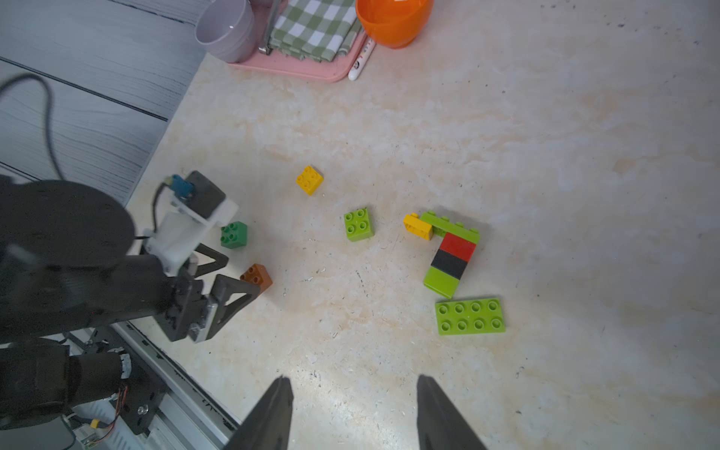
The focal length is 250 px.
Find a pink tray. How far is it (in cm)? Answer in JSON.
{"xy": [276, 63], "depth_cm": 45.8}
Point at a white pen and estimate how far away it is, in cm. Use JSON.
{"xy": [353, 74], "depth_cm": 39.0}
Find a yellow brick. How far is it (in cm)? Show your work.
Position in the image: (421, 228)
Endpoints: (405, 217), (432, 235)
Size in pixels = √((432 - 405)² + (235 - 217)²) = 32 px
Actual size ≈ 3.6 cm
Distance from the camera = focal length × actual size / size in pixels = 250 × 3.6 / 32 = 28.1 cm
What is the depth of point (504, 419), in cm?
23.8
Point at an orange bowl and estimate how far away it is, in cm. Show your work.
Position in the image: (391, 32)
Endpoints: (362, 24), (425, 24)
Size in pixels = 425 - 362 = 63 px
Actual size ≈ 8.5 cm
Distance from the camera = focal length × actual size / size in pixels = 250 × 8.5 / 63 = 33.7 cm
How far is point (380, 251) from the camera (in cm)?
31.8
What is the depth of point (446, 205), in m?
0.305
